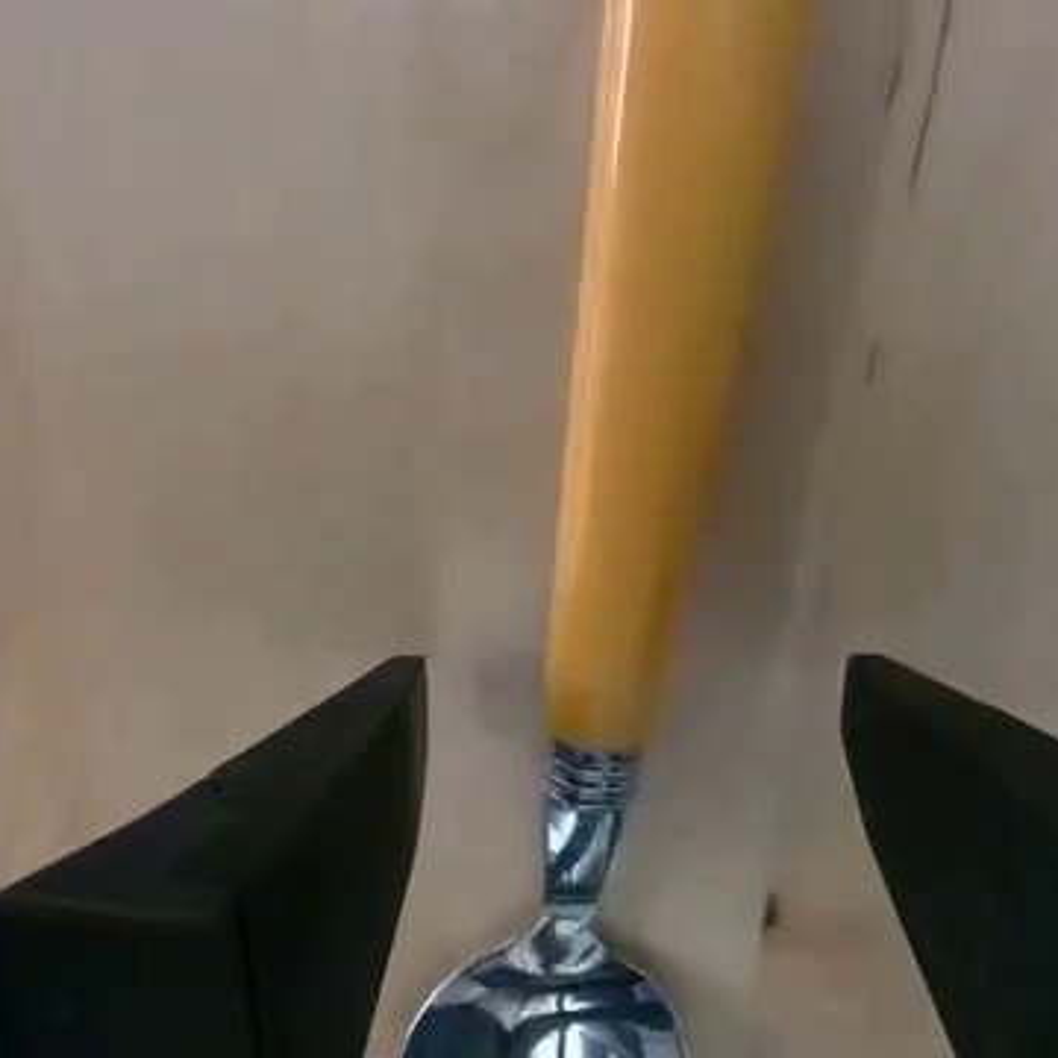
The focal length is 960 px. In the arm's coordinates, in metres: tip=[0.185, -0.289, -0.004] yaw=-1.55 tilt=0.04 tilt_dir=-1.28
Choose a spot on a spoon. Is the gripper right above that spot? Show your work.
Spoon: pixel (642, 504)
Spot straight below the gripper: (642, 670)
Error right in the picture ≈ 0.000 m
Error up in the picture ≈ 0.021 m
Picture right, in the arm's axes = (cos(yaw), sin(yaw)) = (cos(-1.55), sin(-1.55)) = (0.021, -1.000)
Picture up, in the arm's axes = (-sin(yaw), cos(yaw)) = (1.000, 0.021)
Move = error right * picture right + error up * picture up = 0.000 * (0.021, -1.000) + 0.021 * (1.000, 0.021) = (0.021, 0.000) m
New position = tip + move = (0.185, -0.289) + (0.021, 0.000) = (0.206, -0.289) m
Length of the move = sqrt(0.021^2 + 0.000^2) = 0.021 m
Lined up (within 0.02 m)? 0.021 >= 0.02, so no
